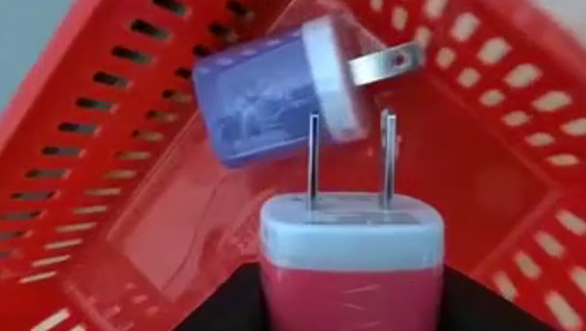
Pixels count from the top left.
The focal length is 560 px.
I need to know which of the spot at pixel x=280, y=86 and the spot at pixel x=514, y=16 is farther from the camera.
The spot at pixel x=280, y=86

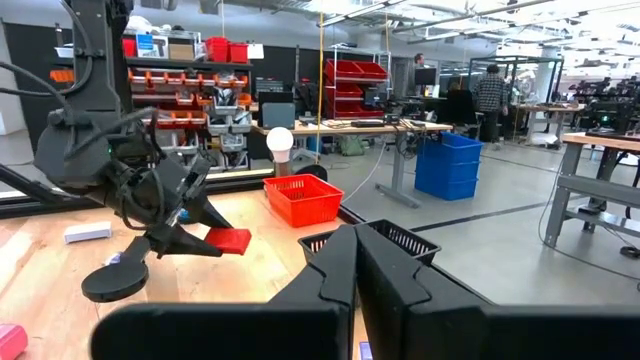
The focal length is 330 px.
I need to know which of the spot at pixel x=341, y=25 and the spot at pixel x=189, y=321 is farther from the camera.
The spot at pixel x=341, y=25

